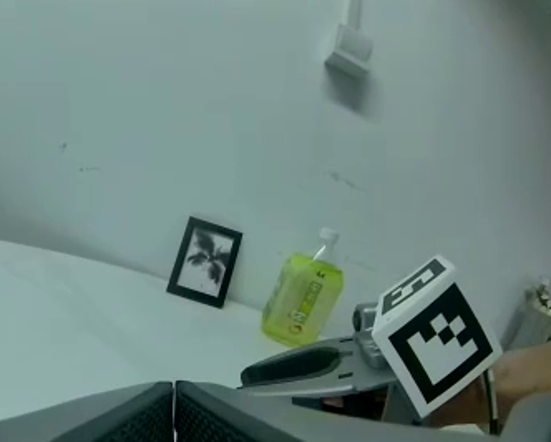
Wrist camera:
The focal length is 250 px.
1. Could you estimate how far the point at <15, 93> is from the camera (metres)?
0.340
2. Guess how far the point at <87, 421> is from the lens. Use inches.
1.8
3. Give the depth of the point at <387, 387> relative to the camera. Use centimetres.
16.5
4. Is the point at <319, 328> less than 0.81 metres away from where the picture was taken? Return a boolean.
True
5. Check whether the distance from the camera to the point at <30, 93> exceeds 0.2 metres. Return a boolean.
True
